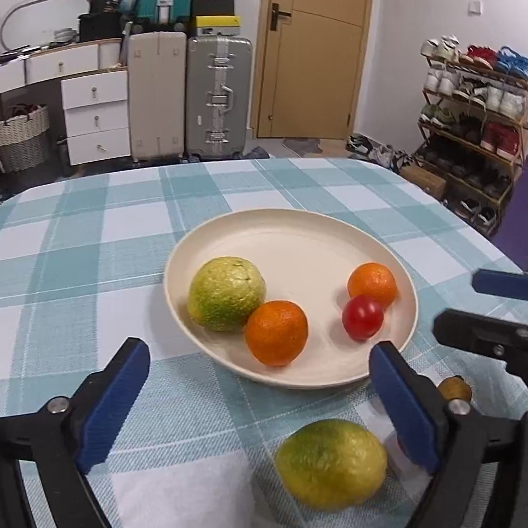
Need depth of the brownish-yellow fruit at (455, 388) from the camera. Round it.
15 centimeters.
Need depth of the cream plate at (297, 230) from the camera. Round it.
31 centimeters.
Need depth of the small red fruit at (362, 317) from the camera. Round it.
20 centimeters.
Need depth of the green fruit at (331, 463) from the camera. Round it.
10 centimeters.
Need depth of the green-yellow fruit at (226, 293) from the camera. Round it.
18 centimeters.
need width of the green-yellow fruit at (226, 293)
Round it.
5 centimeters.
